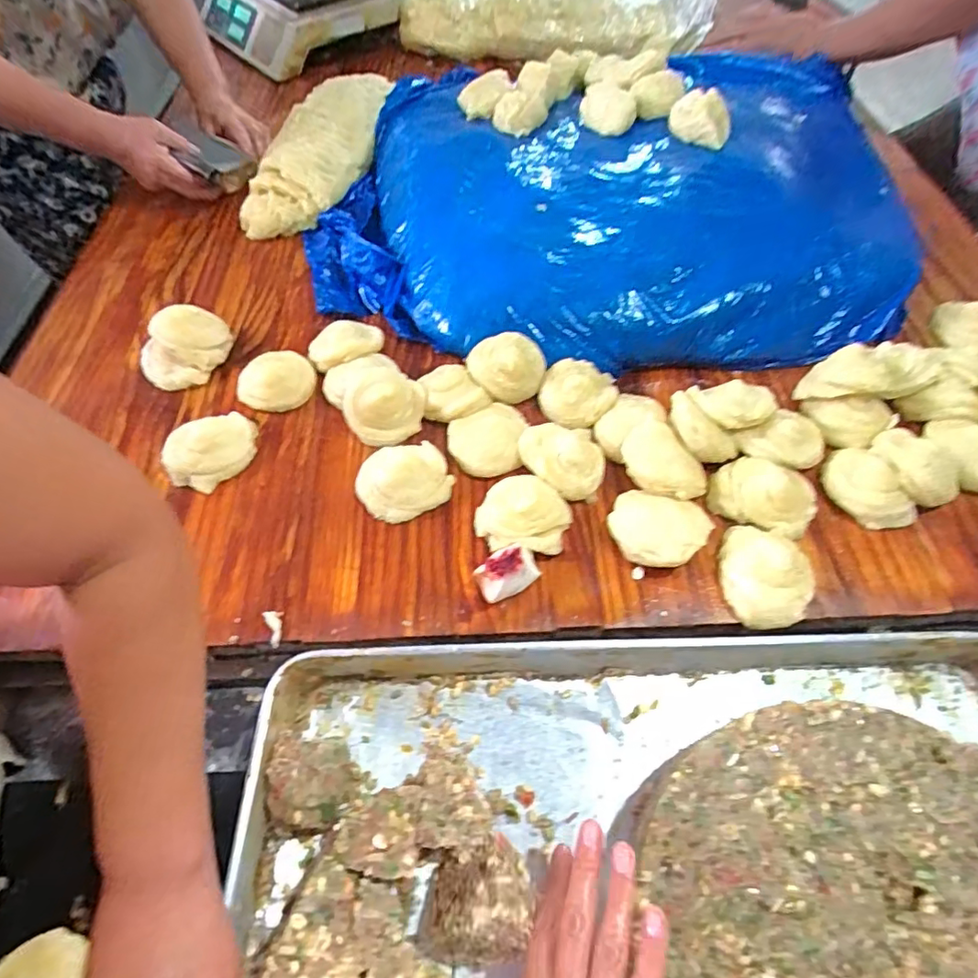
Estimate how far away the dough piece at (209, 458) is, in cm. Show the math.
Edges: (161, 452), (256, 452)
Actual size ≈ 9.6 cm
Size in pixels = 256 − 161 = 95 px
Focal length ≈ 560 px
Distance from the camera = focal length × actual size ÷ size in pixels = 560 × 9.6 ÷ 95 = 56.6 cm
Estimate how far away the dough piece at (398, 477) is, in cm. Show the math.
Edges: (354, 482), (455, 482)
Actual size ≈ 9.6 cm
Size in pixels = 455 − 354 = 101 px
Distance from the camera = focal length × actual size ÷ size in pixels = 560 × 9.6 ÷ 101 = 53.2 cm
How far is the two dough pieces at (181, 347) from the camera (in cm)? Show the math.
Edges: (140, 349), (232, 349)
Actual size ≈ 10.2 cm
Size in pixels = 232 − 140 = 92 px
Distance from the camera = focal length × actual size ÷ size in pixels = 560 × 10.2 ÷ 92 = 62.1 cm
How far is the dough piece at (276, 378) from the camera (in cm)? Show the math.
Edges: (236, 382), (317, 381)
Actual size ≈ 8.8 cm
Size in pixels = √((317 − 236)² + (382 − 381)²) = 81 px
Distance from the camera = focal length × actual size ÷ size in pixels = 560 × 8.8 ÷ 81 = 60.8 cm
